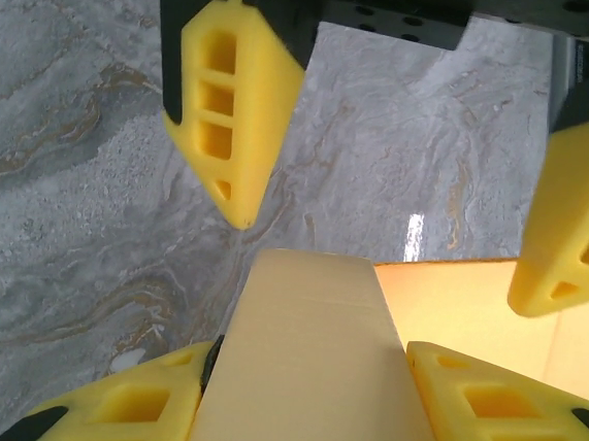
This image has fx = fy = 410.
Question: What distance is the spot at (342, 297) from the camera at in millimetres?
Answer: around 110mm

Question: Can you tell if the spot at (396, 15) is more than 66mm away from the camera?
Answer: yes

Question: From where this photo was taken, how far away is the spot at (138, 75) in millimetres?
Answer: around 299mm

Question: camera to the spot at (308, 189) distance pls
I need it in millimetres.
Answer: around 304mm

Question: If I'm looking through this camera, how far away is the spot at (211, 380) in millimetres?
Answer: around 72mm

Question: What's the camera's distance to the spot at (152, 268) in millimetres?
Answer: around 272mm

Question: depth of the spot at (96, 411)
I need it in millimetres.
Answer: around 64mm

